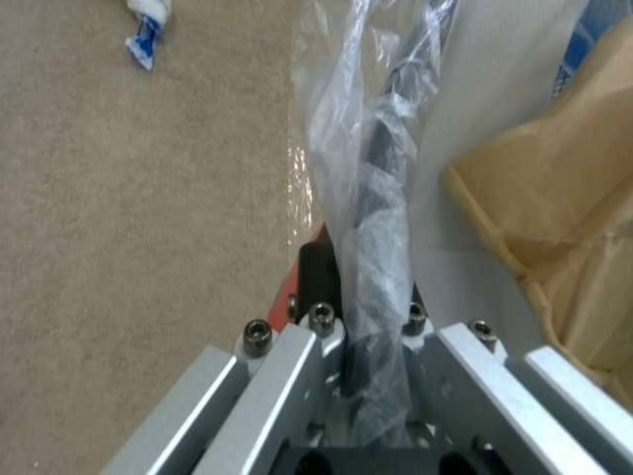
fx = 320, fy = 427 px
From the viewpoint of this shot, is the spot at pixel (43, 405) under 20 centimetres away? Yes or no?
no

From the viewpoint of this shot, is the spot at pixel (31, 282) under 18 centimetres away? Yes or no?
no

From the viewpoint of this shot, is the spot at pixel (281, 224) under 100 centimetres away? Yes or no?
yes

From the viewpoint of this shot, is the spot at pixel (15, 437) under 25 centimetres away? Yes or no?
no

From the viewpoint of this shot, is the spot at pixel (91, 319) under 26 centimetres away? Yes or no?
no

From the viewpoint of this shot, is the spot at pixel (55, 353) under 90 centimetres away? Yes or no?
yes

